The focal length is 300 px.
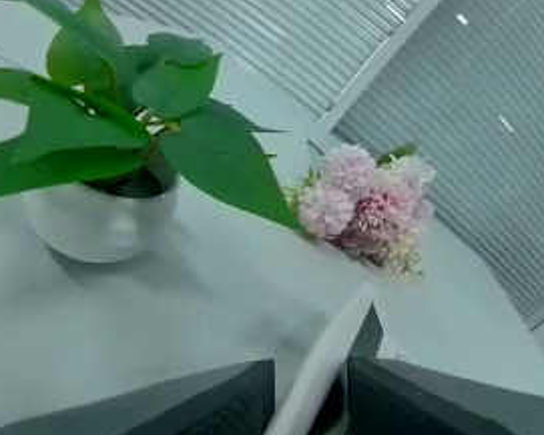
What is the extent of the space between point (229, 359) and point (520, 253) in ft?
3.50

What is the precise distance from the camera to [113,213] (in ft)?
0.34

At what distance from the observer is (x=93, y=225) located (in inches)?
3.99

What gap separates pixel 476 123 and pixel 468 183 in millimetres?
172

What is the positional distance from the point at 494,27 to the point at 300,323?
843 mm

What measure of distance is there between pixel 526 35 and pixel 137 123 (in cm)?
92.1

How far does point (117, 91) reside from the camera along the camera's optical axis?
0.299 ft

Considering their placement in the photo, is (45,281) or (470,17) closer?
(45,281)

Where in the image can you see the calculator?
(314,413)

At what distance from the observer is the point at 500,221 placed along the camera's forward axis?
77.0cm

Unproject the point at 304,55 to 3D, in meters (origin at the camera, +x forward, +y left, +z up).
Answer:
(0.684, -0.072, 0.398)

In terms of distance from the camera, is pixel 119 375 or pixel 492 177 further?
pixel 492 177

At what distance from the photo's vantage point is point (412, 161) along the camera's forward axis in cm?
27.5

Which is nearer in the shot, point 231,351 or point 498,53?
point 231,351

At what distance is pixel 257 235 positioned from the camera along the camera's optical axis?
0.22m

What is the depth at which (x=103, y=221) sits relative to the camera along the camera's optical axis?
10.2 cm

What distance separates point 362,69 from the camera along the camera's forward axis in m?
0.66

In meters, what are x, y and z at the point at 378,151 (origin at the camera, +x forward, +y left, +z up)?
(0.762, -0.281, 0.178)
